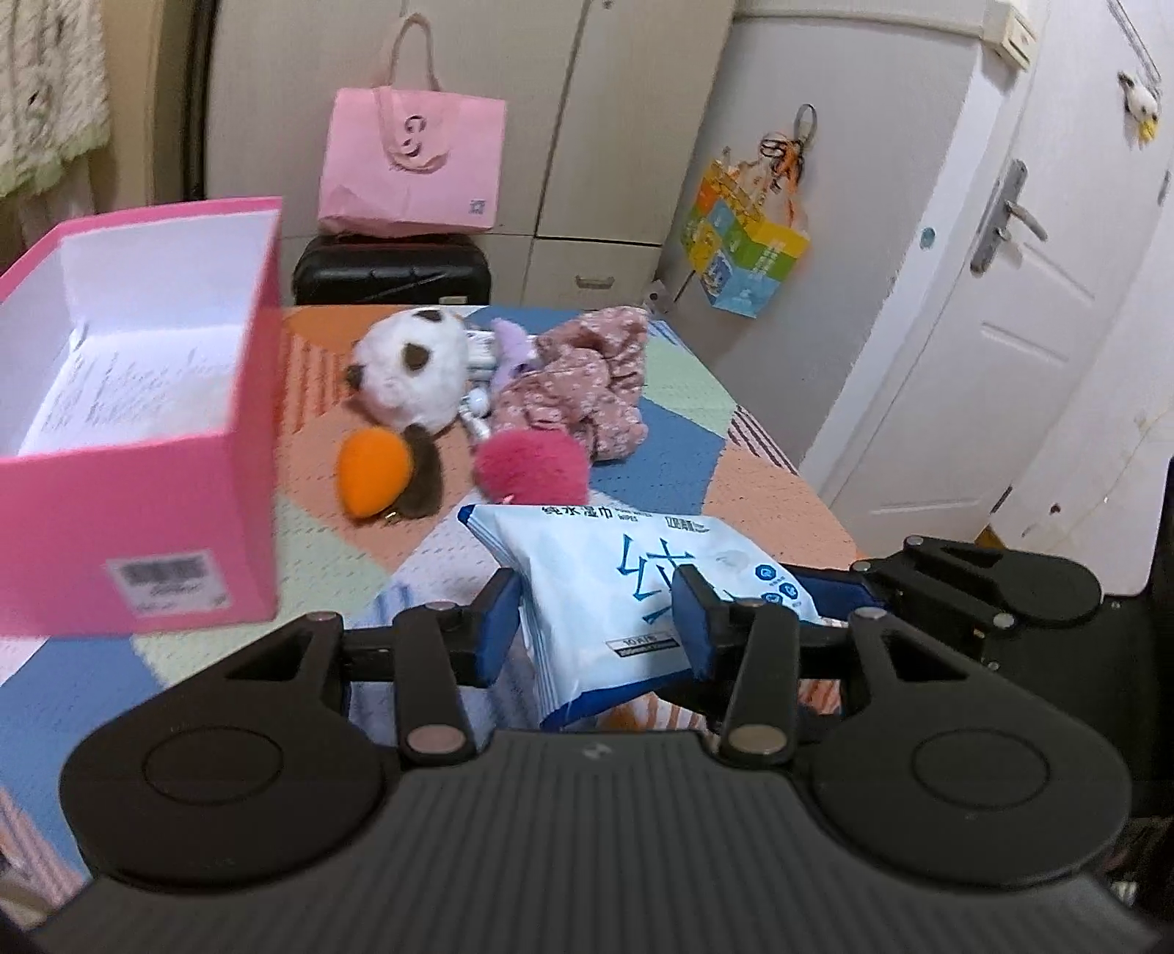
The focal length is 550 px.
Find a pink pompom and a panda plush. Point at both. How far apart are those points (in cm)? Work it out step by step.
Pink pompom: at (536, 468), depth ≈ 28.8 cm
Panda plush: at (409, 365), depth ≈ 29.2 cm
Offset in the image plane ≈ 9.2 cm
Depth offset = 29.2 - 28.8 = 0.4 cm
Straight-line distance = √(offset in the image plane² + depth offset²) = √(9.2² + 0.4²) = 9.2 cm
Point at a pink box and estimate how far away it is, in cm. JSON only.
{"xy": [140, 323], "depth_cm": 31.8}
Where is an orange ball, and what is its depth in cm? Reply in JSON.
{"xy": [373, 459], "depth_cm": 25.9}
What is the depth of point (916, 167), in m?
0.64
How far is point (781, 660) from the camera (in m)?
0.08
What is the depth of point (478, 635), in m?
0.11
